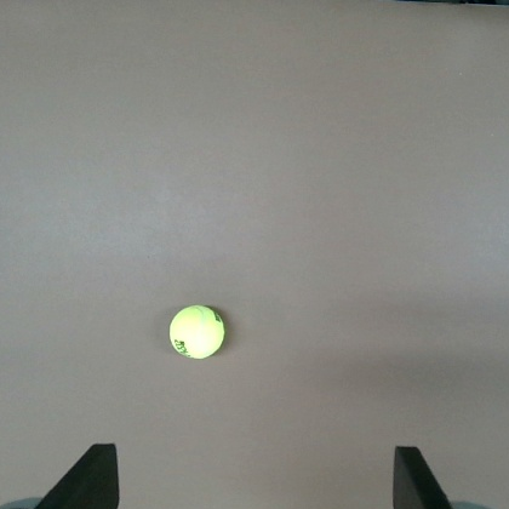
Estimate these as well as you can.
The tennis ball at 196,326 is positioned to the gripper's left.
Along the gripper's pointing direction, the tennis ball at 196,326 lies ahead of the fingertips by 0.419 metres.
